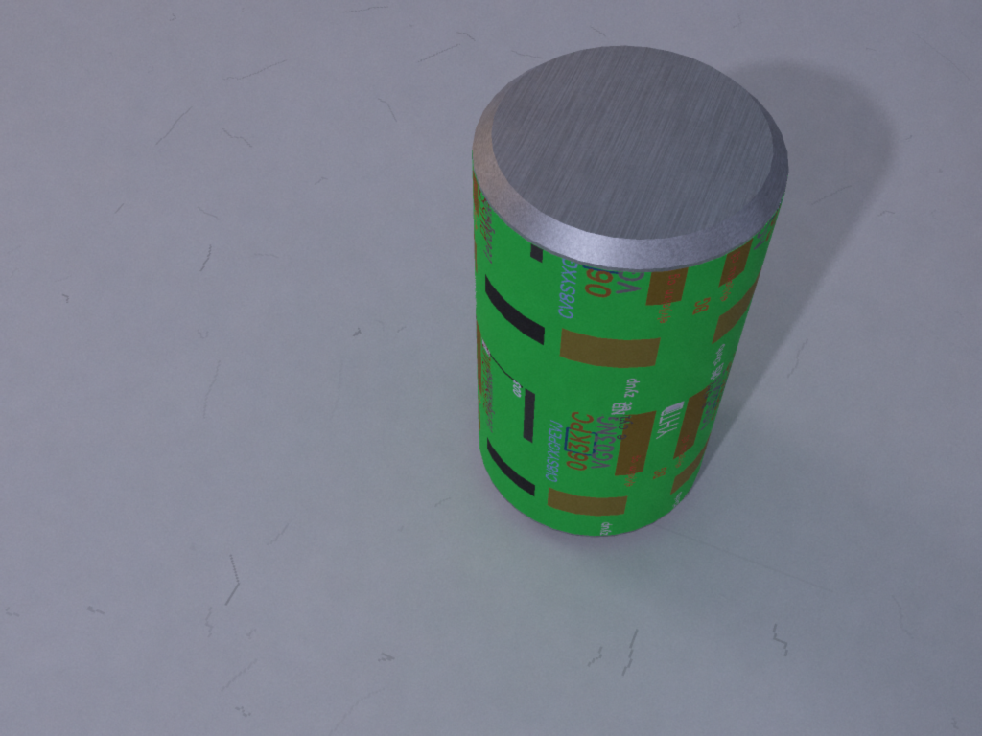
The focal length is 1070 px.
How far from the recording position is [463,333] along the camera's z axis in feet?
1.132

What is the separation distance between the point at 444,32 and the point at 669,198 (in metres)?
0.252

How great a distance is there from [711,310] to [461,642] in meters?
0.118

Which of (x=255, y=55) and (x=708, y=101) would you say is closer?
(x=708, y=101)

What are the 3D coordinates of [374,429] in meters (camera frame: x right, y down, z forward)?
(-0.035, 0.019, 0.324)

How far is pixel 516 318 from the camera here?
234mm

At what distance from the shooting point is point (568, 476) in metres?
0.274

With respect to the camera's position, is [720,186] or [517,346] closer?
[720,186]

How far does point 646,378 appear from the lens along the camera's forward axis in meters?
0.236

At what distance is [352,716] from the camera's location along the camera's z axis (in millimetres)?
274

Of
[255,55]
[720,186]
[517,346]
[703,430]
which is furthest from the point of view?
[255,55]

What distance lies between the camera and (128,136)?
39.9 centimetres

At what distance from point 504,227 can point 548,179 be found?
0.013m

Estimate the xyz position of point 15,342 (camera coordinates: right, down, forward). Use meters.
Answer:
(-0.152, -0.008, 0.344)

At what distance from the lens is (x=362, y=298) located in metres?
0.354

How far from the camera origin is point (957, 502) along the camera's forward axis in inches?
12.16

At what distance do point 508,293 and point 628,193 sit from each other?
3.5 cm

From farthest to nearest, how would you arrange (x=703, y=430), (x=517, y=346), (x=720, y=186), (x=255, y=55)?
(x=255, y=55), (x=703, y=430), (x=517, y=346), (x=720, y=186)

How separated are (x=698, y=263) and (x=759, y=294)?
6.10 inches

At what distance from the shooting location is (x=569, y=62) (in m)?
0.235

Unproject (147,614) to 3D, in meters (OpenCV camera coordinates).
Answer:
(-0.093, 0.067, 0.290)

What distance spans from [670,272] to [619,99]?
4.5cm
